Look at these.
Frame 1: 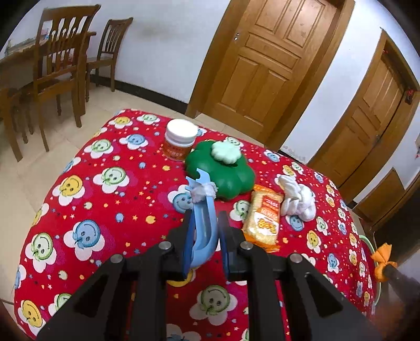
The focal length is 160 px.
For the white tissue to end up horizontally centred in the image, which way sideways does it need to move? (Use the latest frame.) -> Left.
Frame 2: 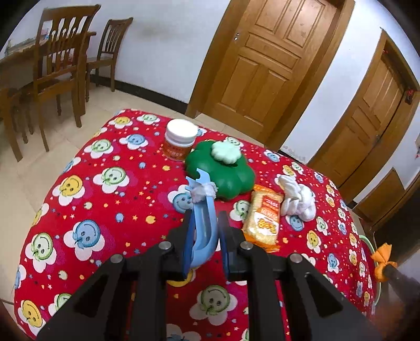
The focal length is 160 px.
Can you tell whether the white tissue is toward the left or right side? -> Right.
